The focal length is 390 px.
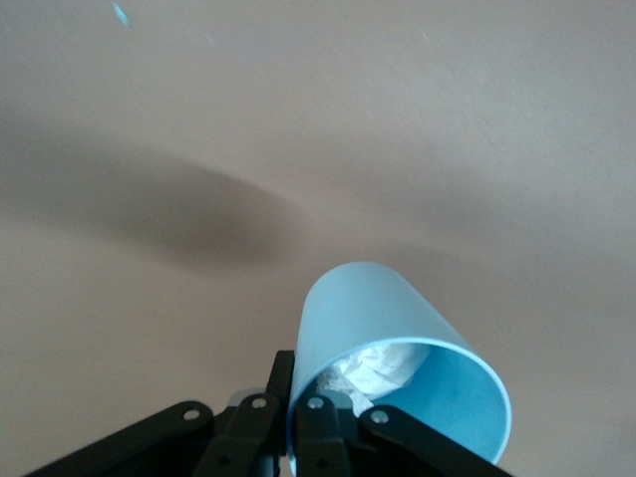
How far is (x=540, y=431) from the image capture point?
423mm

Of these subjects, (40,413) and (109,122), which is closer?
(109,122)

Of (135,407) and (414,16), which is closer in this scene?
(414,16)

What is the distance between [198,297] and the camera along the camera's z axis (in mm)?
302

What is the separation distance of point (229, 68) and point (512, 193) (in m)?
0.226

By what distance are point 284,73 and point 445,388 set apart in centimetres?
20.2

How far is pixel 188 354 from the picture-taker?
1.060ft

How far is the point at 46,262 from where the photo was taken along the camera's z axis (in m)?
0.275

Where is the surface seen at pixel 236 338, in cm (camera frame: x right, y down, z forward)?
(-6.8, 8.3, 32.2)

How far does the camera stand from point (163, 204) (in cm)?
26.9

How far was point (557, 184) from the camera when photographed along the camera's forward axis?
0.984 ft

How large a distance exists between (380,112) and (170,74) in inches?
5.32

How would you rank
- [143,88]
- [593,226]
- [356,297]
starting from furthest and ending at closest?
[593,226]
[143,88]
[356,297]

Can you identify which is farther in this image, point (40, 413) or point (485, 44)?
point (40, 413)

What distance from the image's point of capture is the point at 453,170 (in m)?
0.285

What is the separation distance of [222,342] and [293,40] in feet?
0.769

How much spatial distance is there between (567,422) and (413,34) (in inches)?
17.20

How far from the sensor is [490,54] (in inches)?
10.02

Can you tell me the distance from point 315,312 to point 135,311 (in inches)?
7.88

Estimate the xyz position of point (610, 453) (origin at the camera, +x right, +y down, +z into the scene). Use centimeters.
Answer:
(34.9, 25.7, 45.4)

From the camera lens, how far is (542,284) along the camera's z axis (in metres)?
0.338

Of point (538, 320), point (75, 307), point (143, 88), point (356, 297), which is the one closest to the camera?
point (356, 297)

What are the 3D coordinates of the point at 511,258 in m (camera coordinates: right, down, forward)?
(0.164, 0.017, 0.324)
